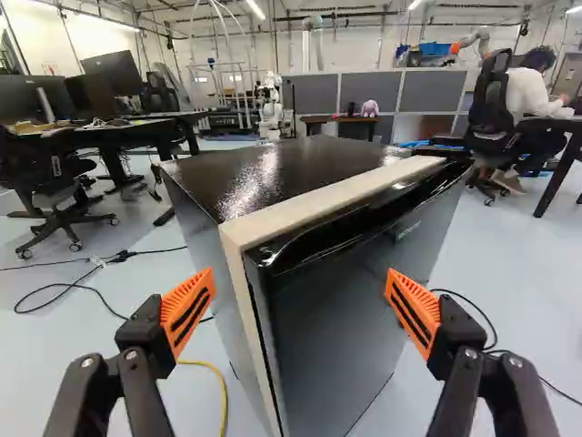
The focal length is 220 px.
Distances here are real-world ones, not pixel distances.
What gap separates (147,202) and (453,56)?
4.464 metres

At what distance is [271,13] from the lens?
579.7 centimetres

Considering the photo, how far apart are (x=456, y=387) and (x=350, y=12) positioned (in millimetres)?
8522

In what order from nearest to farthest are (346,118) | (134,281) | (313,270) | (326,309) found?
1. (313,270)
2. (326,309)
3. (134,281)
4. (346,118)

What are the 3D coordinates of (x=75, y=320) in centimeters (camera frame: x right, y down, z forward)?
(-108.2, 45.2, 101.7)

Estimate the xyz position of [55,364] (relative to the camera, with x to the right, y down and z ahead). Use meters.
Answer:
(-0.988, 0.558, 0.837)

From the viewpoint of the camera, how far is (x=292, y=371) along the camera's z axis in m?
0.269

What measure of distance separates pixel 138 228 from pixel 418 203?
2071 millimetres

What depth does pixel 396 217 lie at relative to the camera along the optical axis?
27.7 centimetres

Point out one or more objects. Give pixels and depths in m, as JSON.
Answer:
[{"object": "pale strip", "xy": [326, 198], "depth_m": 0.264}, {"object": "recessed lip", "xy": [354, 219], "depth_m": 0.242}, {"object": "door", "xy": [354, 301], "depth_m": 0.297}]

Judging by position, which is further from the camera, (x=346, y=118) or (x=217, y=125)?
(x=217, y=125)

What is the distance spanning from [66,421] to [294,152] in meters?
0.470

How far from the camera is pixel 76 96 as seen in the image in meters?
1.420

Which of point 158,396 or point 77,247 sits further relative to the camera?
point 77,247

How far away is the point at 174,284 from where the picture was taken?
47.63 inches

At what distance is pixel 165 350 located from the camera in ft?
0.383

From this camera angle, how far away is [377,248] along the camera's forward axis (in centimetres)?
27.5

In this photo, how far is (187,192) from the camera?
0.976ft
